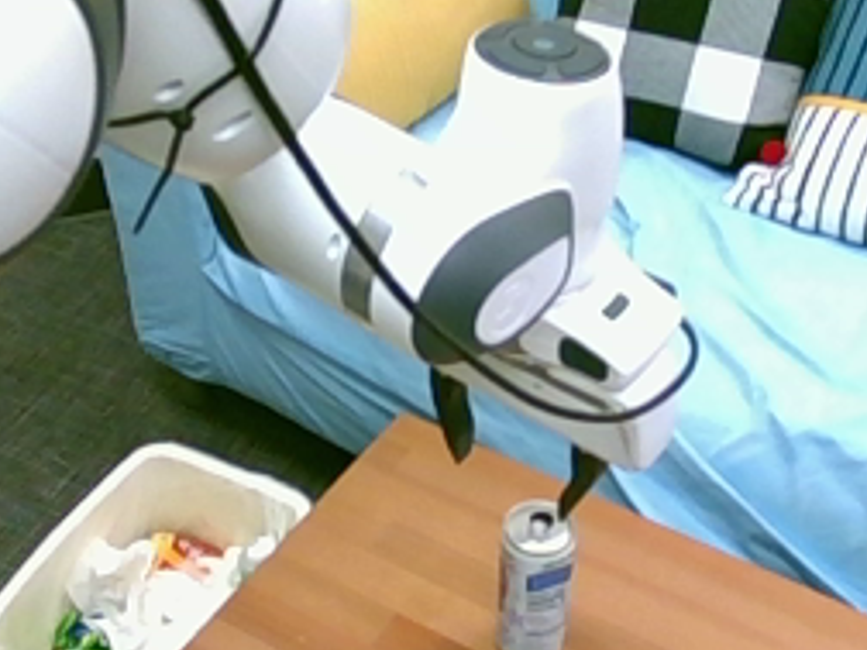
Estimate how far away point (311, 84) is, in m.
0.464
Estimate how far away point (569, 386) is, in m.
0.810
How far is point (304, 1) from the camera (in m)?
0.441
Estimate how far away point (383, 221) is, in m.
0.651
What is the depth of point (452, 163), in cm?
65.0
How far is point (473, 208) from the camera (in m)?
0.643
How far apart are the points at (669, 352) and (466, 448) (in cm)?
20.2
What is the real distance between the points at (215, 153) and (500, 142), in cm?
22.2
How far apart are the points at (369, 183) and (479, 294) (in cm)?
7.7
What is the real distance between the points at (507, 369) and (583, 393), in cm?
5.4
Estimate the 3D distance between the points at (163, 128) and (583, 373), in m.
0.381
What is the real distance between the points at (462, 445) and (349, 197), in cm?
30.8
